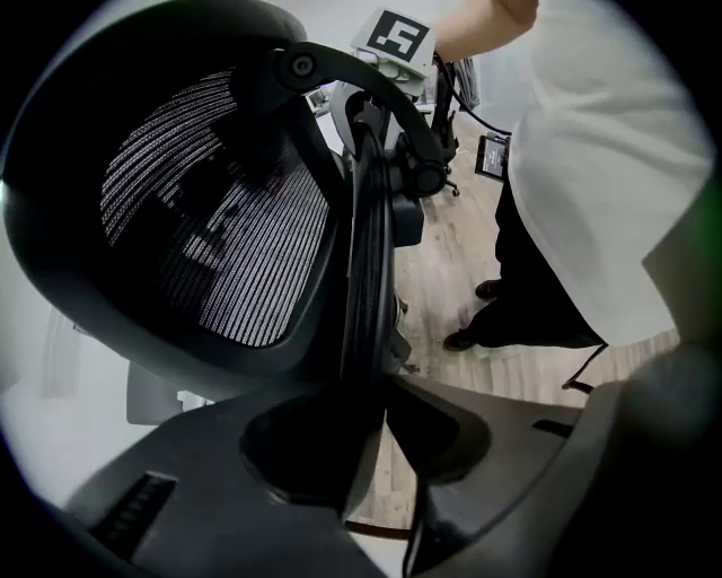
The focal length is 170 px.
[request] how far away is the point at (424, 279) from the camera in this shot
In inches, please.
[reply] 49.3
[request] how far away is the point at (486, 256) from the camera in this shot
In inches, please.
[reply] 45.3
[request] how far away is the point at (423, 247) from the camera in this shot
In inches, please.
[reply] 53.7
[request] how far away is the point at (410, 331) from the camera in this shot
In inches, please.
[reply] 44.7
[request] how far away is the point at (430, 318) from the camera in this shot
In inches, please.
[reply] 44.2
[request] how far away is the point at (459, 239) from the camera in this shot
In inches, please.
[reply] 50.5
